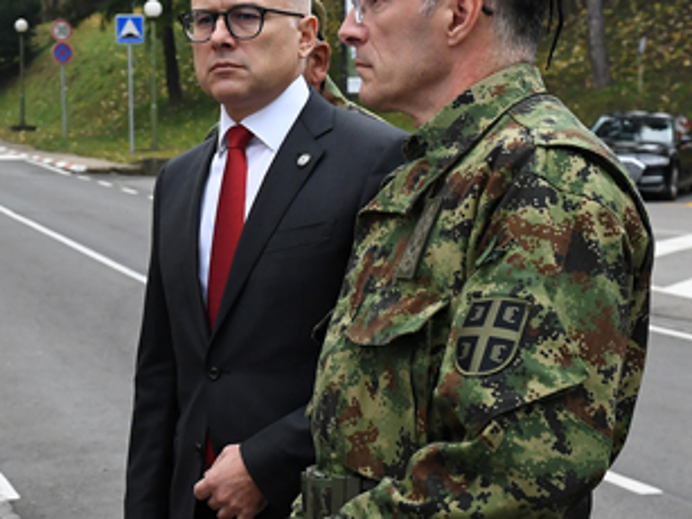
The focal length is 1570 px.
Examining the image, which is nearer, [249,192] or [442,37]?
[442,37]

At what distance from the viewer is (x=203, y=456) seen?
3222 mm

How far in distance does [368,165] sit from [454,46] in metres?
0.88

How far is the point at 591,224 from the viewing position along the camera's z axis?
2.16m

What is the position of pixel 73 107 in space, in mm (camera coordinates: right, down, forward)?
(-7964, -4480, 45735)

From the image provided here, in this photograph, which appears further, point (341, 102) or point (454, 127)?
point (341, 102)

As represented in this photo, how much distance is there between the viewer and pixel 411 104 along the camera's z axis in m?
2.52

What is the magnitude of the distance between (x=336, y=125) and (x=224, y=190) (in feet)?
0.91

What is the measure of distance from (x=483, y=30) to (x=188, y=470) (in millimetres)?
1242

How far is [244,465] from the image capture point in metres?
3.03

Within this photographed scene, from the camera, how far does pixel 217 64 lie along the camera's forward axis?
3357 millimetres

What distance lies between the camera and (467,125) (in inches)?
91.9

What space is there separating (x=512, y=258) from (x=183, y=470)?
1346 mm

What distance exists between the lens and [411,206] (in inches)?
91.6

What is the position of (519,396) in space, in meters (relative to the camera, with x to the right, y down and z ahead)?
(0.22, 0.17, 2.05)

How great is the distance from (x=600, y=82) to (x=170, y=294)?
31826 millimetres

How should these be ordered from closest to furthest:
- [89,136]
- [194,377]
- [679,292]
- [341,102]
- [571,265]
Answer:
[571,265], [194,377], [341,102], [679,292], [89,136]

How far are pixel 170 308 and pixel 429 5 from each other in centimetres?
117

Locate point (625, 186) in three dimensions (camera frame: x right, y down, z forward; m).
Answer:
(0.38, -0.10, 2.26)

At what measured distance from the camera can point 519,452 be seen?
6.74ft

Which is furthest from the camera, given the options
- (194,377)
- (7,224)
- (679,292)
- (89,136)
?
(89,136)

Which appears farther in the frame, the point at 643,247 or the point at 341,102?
the point at 341,102

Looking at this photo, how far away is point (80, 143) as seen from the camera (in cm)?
4096
